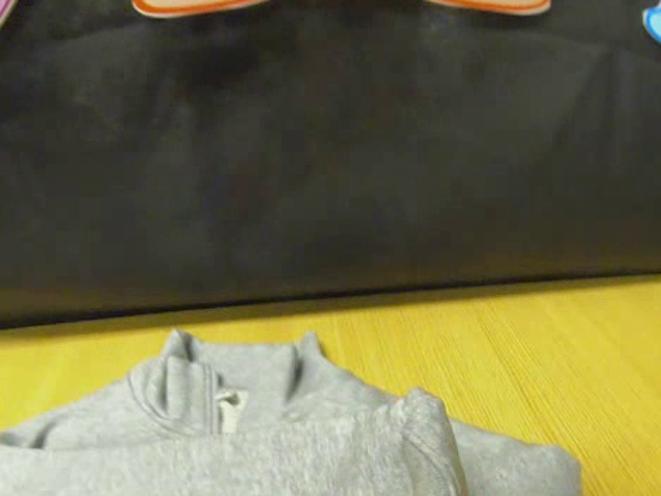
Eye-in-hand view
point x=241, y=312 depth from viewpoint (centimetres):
43.5
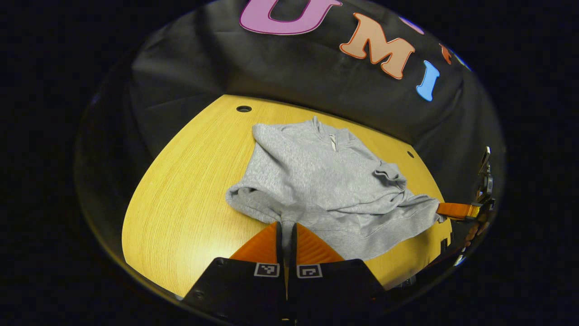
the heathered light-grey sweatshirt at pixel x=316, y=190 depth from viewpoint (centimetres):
24.8
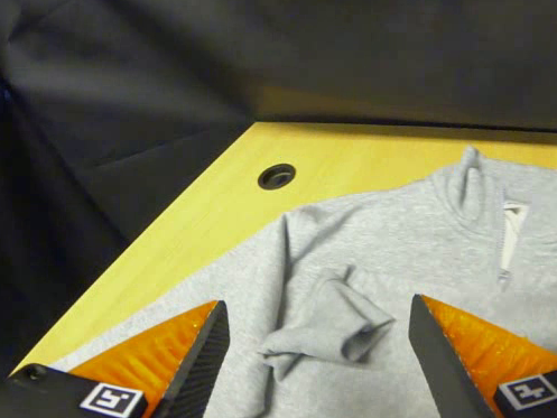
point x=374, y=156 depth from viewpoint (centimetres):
45.6
